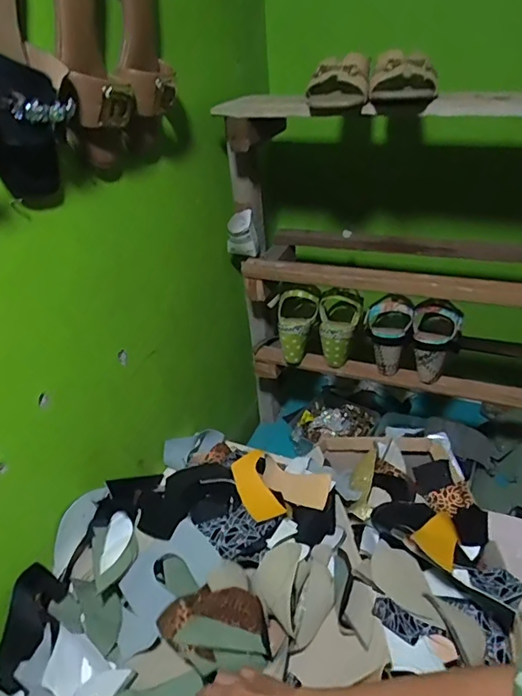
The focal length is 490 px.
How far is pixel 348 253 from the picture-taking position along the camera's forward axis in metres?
1.081

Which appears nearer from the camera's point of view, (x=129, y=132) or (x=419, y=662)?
(x=419, y=662)

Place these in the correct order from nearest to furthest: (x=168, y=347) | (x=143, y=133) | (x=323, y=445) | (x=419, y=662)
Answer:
(x=419, y=662)
(x=143, y=133)
(x=323, y=445)
(x=168, y=347)

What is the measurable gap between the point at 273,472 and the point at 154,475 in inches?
9.66

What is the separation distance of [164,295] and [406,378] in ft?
1.543

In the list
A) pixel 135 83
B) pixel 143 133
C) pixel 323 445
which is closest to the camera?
pixel 135 83

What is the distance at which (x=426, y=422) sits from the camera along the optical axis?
1.085m

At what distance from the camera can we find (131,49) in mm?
645

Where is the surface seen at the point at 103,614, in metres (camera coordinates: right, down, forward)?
(-0.207, 0.351, 0.647)

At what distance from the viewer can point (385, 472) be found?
747 mm

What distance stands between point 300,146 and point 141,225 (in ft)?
1.870

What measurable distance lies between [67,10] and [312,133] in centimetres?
65.5

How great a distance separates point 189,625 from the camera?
578 mm

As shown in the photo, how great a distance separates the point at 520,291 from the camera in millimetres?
752

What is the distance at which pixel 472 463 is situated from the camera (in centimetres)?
96.2

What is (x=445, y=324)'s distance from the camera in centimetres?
87.4

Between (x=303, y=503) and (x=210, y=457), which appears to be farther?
(x=210, y=457)

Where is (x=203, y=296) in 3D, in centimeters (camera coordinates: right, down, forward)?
(-11.3, -10.1, 96.7)

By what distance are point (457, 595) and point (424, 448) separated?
22.2cm

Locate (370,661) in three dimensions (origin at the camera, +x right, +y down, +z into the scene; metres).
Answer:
(0.123, 0.352, 0.551)

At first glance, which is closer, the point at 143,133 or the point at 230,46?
the point at 143,133

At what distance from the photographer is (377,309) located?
2.948ft

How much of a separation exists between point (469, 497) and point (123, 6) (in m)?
0.787
